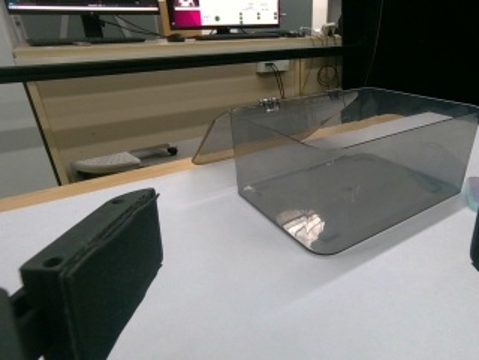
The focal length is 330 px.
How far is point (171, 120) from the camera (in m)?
1.459
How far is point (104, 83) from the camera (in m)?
1.256
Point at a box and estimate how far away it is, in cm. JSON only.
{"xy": [352, 164], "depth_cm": 24.8}
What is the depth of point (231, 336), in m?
0.206
